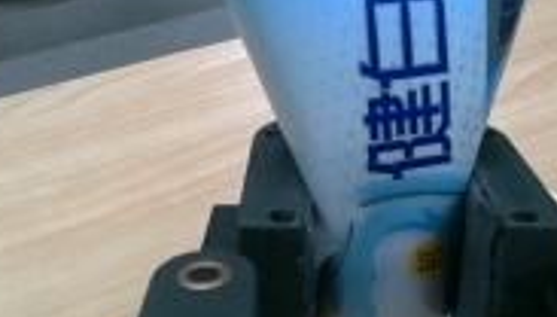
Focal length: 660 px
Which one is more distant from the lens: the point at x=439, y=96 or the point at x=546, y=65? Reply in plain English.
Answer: Between the point at x=439, y=96 and the point at x=546, y=65, the one lying at greater depth is the point at x=546, y=65.
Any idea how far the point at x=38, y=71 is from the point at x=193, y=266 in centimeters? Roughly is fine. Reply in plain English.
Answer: The actual distance between the point at x=38, y=71 and the point at x=193, y=266 is close to 159 cm.
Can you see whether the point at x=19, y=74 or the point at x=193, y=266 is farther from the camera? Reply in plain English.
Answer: Depth comparison of the point at x=19, y=74 and the point at x=193, y=266: the farther is the point at x=19, y=74.
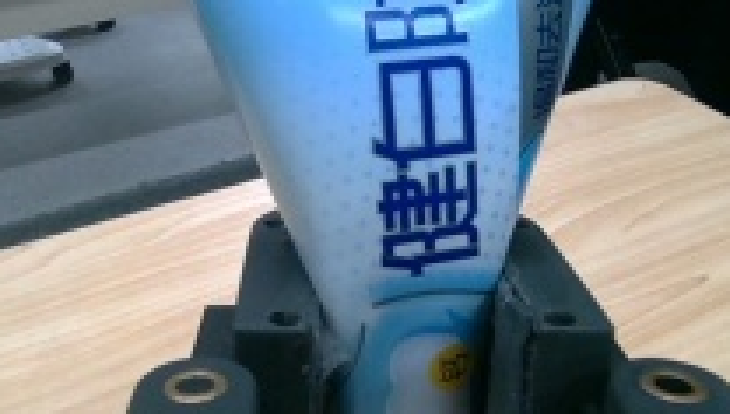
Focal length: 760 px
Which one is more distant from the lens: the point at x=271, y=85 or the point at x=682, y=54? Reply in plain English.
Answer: Between the point at x=271, y=85 and the point at x=682, y=54, the one lying at greater depth is the point at x=682, y=54.
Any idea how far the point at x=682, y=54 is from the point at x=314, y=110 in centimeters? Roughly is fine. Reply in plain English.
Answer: The actual distance between the point at x=682, y=54 and the point at x=314, y=110 is close to 170 cm.
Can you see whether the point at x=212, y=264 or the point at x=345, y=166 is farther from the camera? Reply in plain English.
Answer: Depth comparison of the point at x=212, y=264 and the point at x=345, y=166: the farther is the point at x=212, y=264.
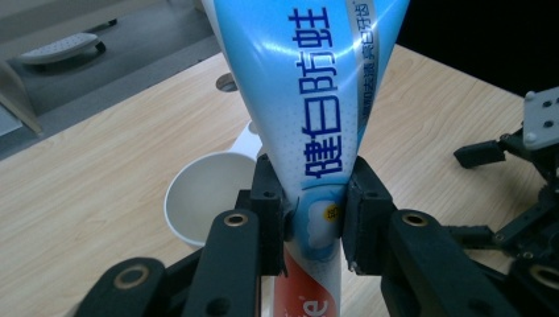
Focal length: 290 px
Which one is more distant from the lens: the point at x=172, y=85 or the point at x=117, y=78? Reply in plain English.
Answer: Between the point at x=172, y=85 and the point at x=117, y=78, the one lying at greater depth is the point at x=117, y=78.
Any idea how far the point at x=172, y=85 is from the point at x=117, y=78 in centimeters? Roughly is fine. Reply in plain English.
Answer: The actual distance between the point at x=172, y=85 and the point at x=117, y=78 is close to 134 cm.
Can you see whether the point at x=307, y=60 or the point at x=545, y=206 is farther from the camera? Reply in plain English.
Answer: Depth comparison of the point at x=307, y=60 and the point at x=545, y=206: the farther is the point at x=545, y=206.
